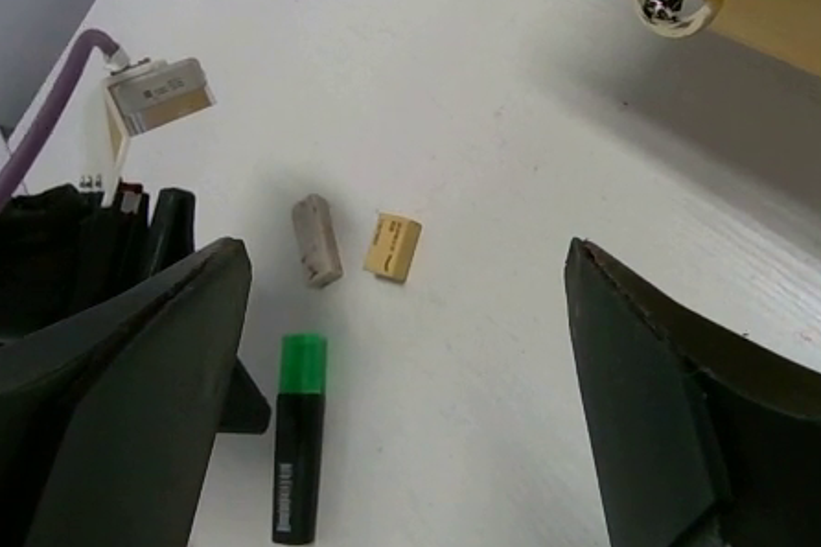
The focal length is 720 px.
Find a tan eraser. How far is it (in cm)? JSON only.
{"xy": [396, 236], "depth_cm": 38.3}
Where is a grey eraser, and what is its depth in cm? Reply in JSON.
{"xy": [312, 210], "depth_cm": 42.7}
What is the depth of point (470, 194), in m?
0.378
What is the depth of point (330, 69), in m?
0.477
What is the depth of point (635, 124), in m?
0.335
